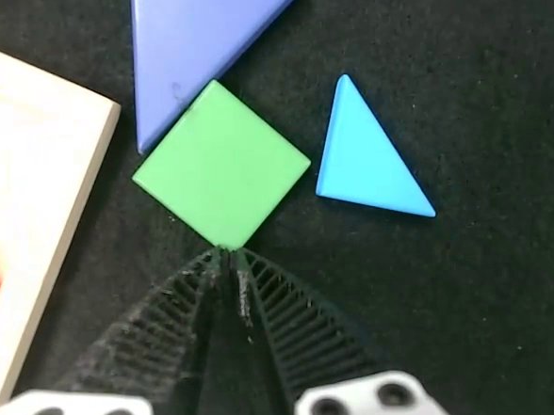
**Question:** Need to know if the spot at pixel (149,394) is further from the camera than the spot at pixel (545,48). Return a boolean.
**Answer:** false

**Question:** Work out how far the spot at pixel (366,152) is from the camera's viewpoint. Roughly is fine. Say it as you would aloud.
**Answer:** twelve centimetres

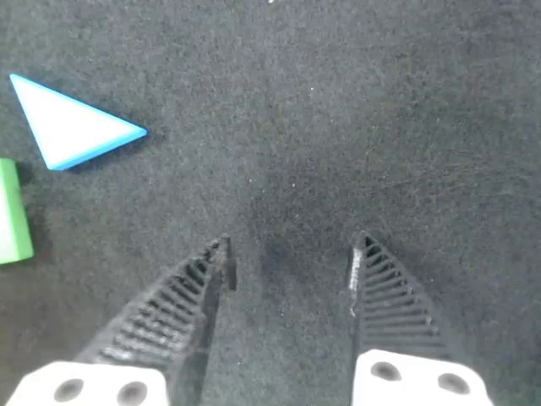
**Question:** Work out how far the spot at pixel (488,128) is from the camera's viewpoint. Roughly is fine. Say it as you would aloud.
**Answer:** thirteen centimetres

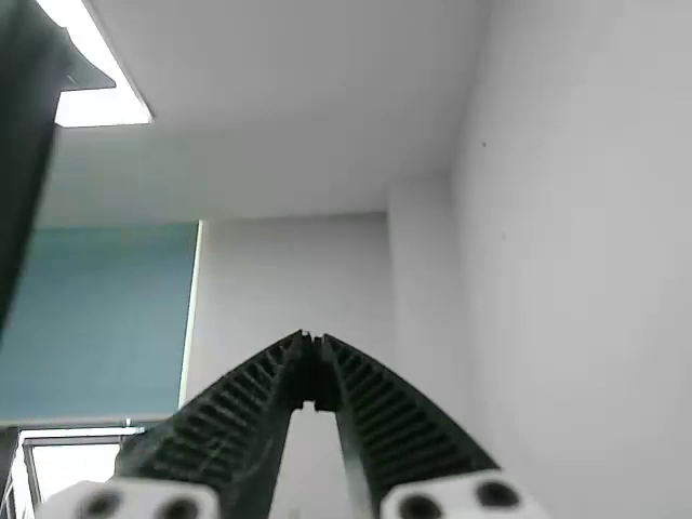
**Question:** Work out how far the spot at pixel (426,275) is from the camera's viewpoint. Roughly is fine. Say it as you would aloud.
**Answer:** one hundred forty-eight centimetres

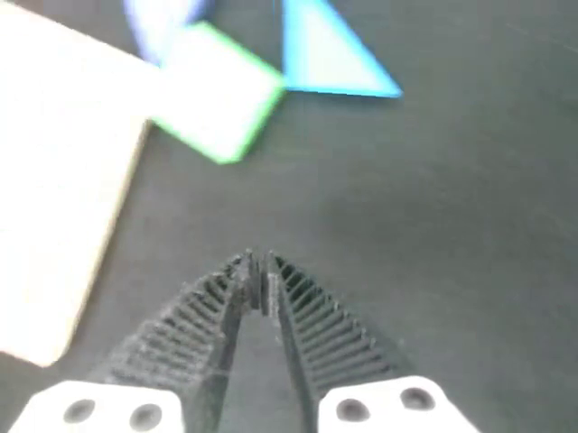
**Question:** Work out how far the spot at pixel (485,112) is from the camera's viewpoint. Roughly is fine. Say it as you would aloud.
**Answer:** fifteen centimetres

